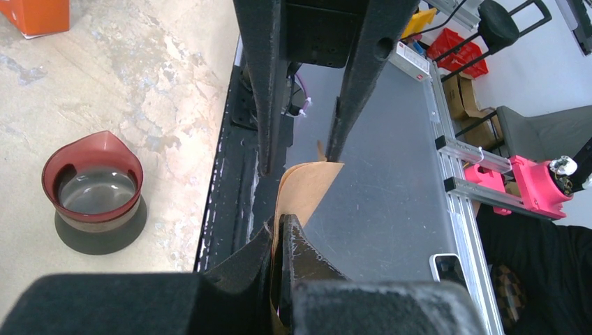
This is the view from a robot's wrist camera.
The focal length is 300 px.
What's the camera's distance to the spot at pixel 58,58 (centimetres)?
About 40.5 centimetres from the camera.
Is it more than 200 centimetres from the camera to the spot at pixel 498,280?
nope
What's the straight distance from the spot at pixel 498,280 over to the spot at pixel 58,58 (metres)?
1.145 metres or so.
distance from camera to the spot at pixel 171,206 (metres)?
Roughly 0.397 metres from the viewpoint.
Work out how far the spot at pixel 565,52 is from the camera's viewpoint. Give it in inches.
It's 83.5 inches away.
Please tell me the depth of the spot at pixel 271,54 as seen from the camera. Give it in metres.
It's roughly 0.137 metres from the lens.
